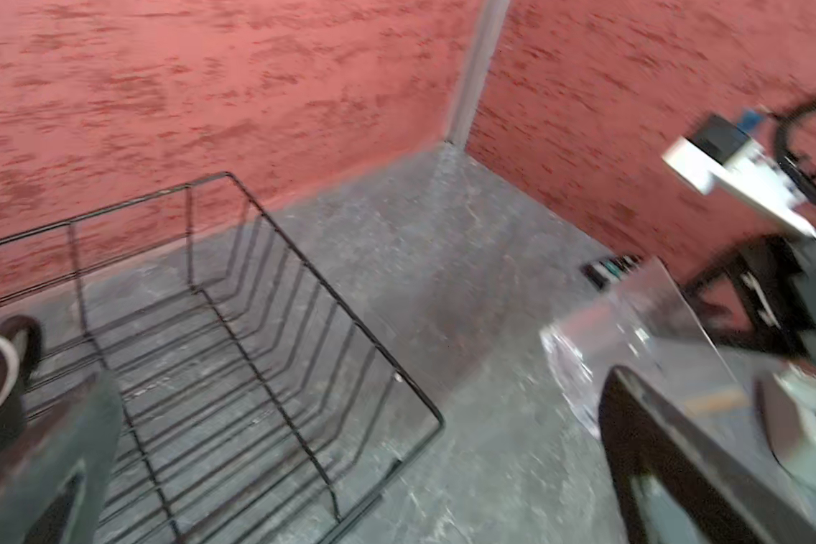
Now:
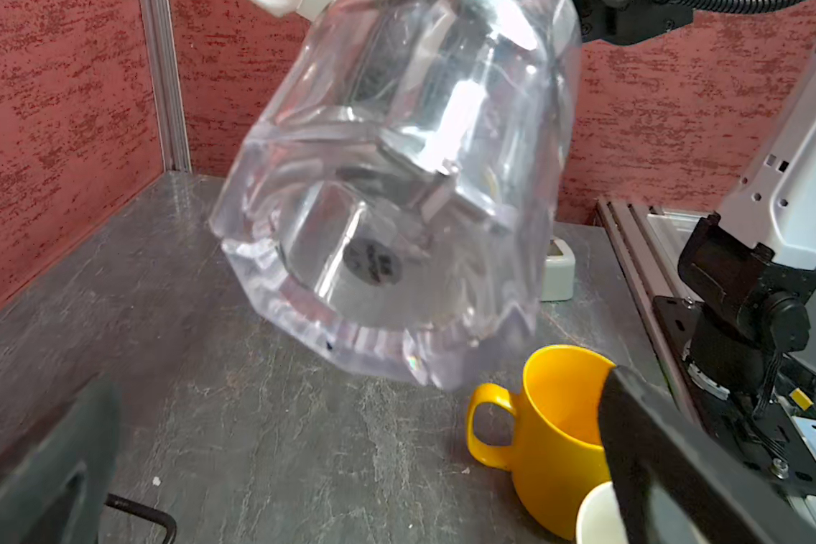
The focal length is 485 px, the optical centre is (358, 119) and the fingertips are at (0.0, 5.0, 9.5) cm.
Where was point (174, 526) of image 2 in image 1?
[441, 422]
